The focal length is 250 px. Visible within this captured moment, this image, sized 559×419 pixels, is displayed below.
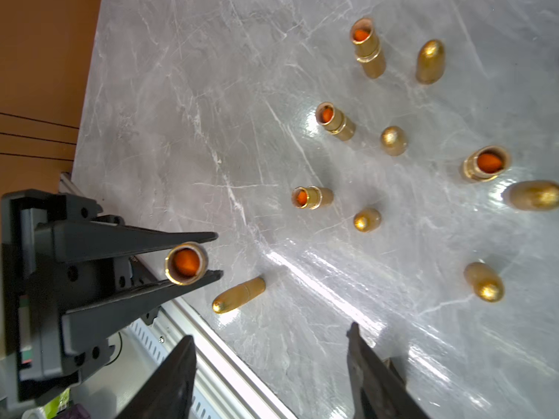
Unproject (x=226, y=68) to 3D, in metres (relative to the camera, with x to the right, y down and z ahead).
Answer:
(-0.066, -0.165, 0.310)

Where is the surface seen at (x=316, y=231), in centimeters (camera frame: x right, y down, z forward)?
(3.7, 2.1, 26.0)

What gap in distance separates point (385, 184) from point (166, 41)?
1.193ft

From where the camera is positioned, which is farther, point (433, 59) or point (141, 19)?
point (141, 19)

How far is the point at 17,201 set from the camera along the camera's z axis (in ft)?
0.42

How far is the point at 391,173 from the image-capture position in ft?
0.73

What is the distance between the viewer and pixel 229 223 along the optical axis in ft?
1.04

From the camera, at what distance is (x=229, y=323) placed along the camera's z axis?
1.060 ft

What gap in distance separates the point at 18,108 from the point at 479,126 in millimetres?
710

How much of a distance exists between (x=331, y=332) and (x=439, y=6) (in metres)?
0.28

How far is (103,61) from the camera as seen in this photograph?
45.2cm

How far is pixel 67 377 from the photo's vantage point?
0.13 metres

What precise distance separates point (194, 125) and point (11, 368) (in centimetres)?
28.9

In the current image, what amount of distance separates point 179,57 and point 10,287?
334 millimetres

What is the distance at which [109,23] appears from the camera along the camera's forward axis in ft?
1.44

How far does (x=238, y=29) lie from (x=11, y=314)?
1.048ft

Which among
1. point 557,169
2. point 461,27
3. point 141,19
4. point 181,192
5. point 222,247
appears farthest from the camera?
point 141,19

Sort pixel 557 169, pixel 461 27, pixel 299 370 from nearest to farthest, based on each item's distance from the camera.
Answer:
pixel 557 169 < pixel 461 27 < pixel 299 370

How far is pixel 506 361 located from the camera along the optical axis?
19.1cm

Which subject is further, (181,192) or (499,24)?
(181,192)

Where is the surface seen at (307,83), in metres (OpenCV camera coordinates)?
(0.028, -0.121, 0.258)

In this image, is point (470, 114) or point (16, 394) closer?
point (16, 394)

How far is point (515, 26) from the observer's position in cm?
18.1
